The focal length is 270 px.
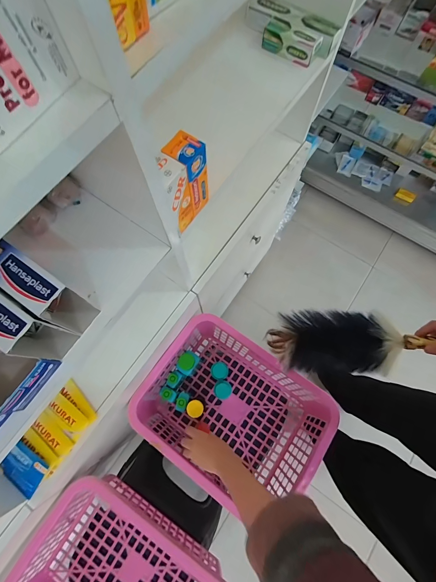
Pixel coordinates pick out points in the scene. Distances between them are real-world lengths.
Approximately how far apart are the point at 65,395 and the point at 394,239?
154.2 cm

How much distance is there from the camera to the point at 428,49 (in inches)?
36.81

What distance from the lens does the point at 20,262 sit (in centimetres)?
27.8

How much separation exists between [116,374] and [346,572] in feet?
1.47

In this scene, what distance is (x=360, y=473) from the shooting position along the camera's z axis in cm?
69.4

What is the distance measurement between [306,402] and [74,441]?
53.3 cm

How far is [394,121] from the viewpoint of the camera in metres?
1.37

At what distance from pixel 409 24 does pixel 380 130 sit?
454mm

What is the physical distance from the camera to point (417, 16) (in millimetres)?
903

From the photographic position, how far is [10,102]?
0.501 feet

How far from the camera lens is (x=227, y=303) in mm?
1163

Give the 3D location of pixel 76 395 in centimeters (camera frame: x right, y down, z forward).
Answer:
(-27.8, 20.5, 52.2)

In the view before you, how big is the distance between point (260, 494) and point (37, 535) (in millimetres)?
505

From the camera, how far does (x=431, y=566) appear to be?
0.50 m

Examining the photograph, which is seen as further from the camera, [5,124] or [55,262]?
[55,262]

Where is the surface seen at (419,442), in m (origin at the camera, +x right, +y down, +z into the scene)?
(0.479, 0.360, 0.635)

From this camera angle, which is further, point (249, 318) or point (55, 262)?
point (249, 318)

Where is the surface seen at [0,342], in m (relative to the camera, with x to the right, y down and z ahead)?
(-0.207, 0.049, 0.254)

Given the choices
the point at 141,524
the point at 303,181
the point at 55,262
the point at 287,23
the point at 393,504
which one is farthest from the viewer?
the point at 303,181

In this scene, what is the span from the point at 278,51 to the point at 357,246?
109.4 cm

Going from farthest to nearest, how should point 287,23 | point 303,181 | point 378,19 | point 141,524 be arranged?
point 303,181, point 378,19, point 141,524, point 287,23

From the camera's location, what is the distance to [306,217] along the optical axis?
4.675 feet

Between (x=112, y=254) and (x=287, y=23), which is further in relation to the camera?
(x=287, y=23)
